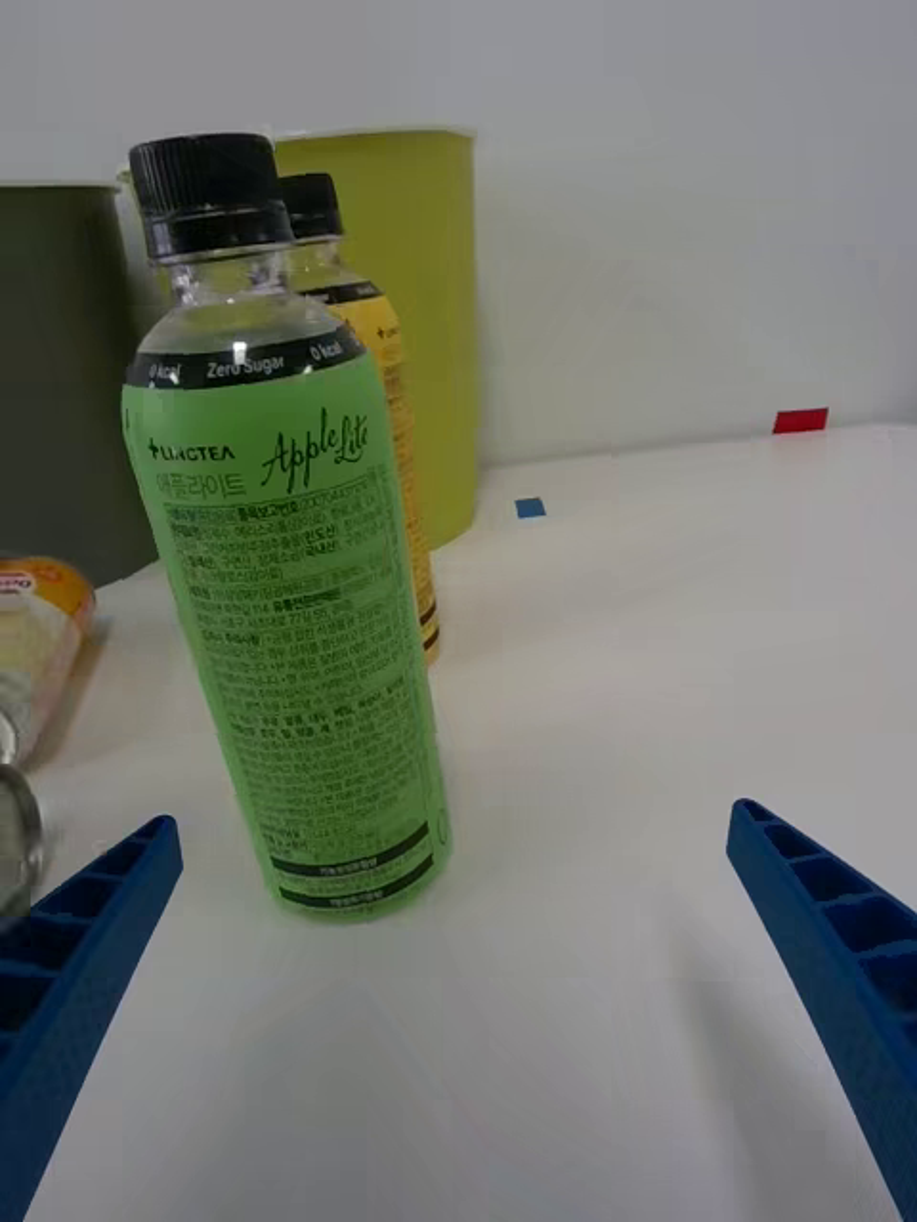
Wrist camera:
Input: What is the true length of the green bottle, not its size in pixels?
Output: 20 centimetres.
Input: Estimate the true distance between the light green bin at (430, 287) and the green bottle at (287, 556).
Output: 29 centimetres.
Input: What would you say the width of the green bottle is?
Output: 6 centimetres.
